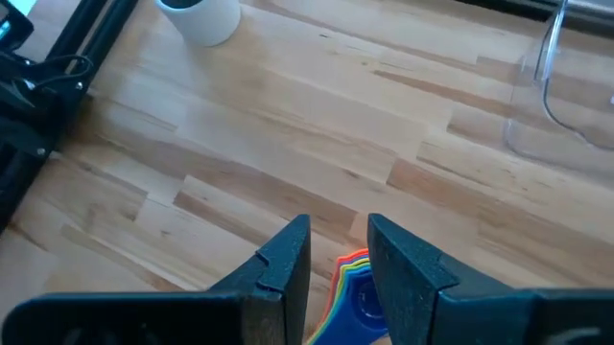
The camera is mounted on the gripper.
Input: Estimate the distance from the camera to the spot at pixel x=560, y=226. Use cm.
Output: 35 centimeters
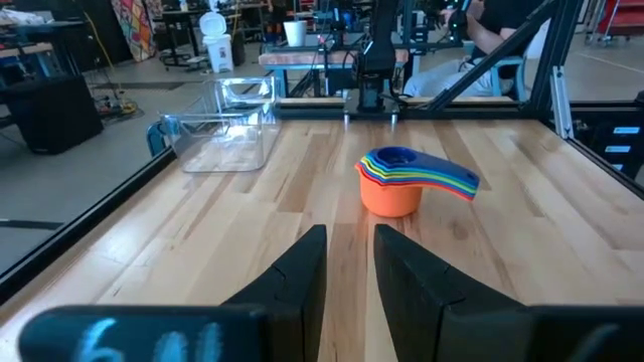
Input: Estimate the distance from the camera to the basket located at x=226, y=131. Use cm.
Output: 52 centimeters
